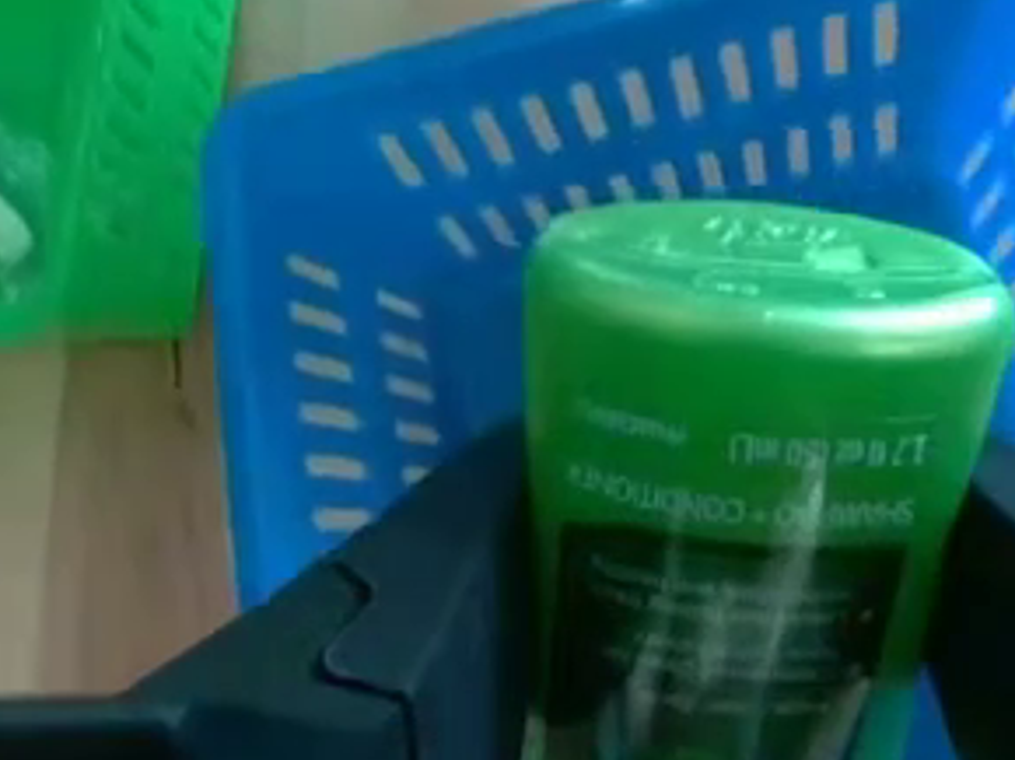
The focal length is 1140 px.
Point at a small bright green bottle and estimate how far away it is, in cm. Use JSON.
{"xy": [771, 341], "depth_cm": 7.7}
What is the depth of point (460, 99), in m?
0.154
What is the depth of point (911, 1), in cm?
15.1
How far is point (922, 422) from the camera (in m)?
0.081
